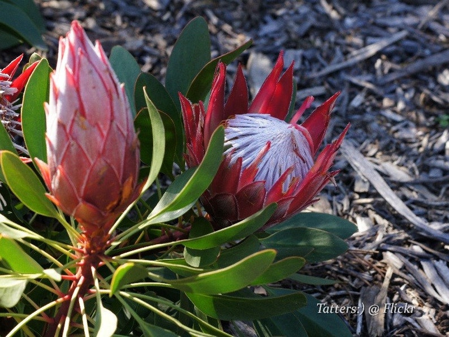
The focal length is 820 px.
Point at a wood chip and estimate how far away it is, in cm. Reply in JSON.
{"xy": [388, 191], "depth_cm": 76.5}
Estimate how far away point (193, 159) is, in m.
0.51
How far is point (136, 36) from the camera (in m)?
0.94
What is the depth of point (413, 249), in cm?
71.0
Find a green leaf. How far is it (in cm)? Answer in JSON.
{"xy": [247, 305], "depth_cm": 47.7}
